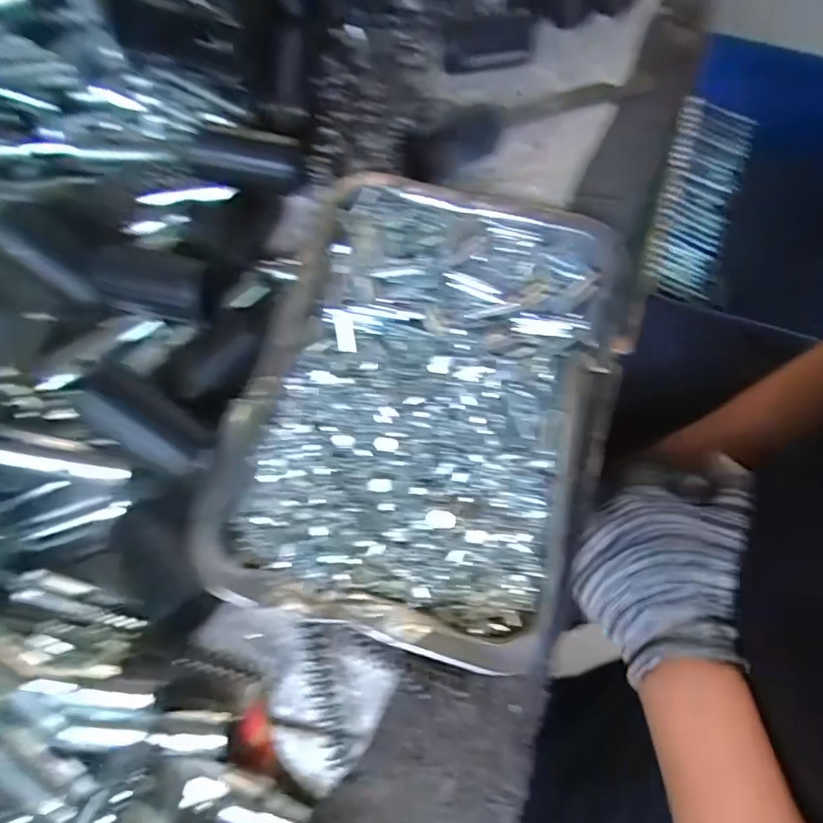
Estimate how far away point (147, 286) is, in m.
0.290
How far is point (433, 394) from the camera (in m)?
0.280
